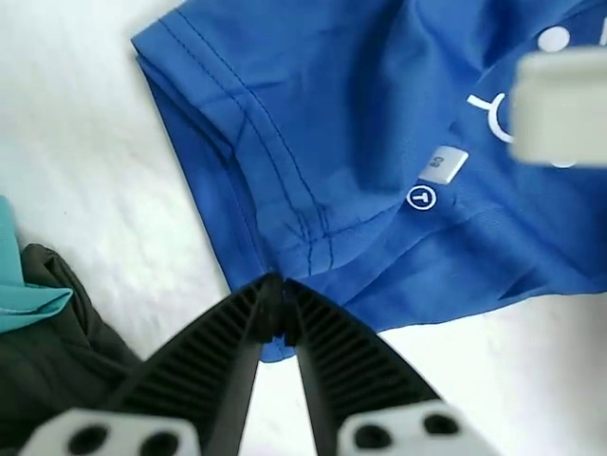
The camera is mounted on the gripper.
Which is at a greater distance from the camera, the blue shirt at (361, 113) or the surface at (137, 377)?
blue shirt at (361, 113)

Which is at a greater distance from the camera, the surface at (145, 397) or the surface at (459, 121)?
surface at (459, 121)

Which is at a greater distance from the camera, the surface at (188, 97) or the surface at (219, 347)?
surface at (188, 97)

How far from the camera would you say the surface at (229, 65) is in cm?
17.7

depth from camera for the surface at (447, 134)
(Unit: cm)
18.6

